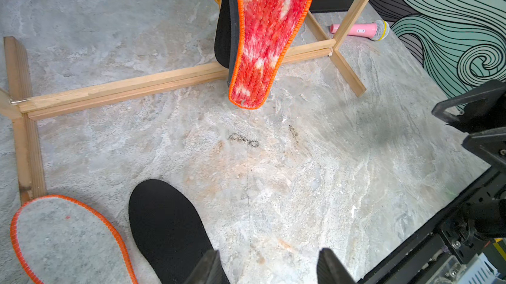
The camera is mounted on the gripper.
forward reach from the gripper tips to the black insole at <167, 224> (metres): 0.139
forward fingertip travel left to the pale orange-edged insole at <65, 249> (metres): 0.101
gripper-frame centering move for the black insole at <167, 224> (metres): left 0.138 / down 0.132
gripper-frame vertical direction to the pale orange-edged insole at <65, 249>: down
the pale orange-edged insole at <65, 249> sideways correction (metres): left 0.243
